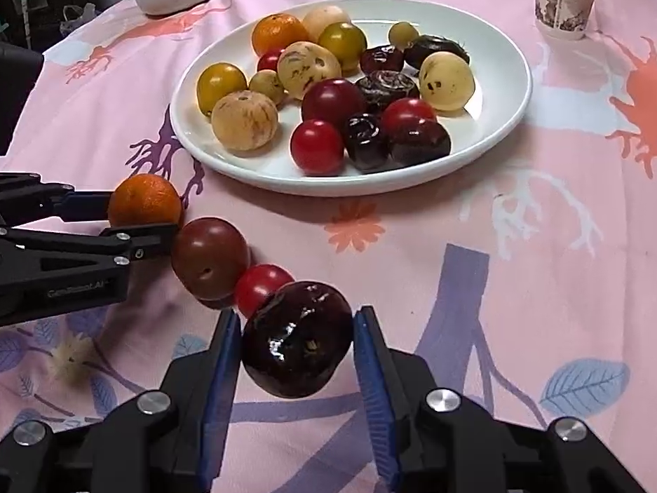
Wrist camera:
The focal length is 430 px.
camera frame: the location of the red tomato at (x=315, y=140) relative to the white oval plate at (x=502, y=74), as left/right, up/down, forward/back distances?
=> 13.5 cm left / 5.8 cm down / 3.6 cm back
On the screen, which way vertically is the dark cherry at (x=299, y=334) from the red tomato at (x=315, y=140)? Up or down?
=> Down
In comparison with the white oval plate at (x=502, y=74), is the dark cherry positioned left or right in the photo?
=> Left
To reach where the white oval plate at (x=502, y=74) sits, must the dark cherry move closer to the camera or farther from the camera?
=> Farther
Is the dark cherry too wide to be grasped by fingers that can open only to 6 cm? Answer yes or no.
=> No
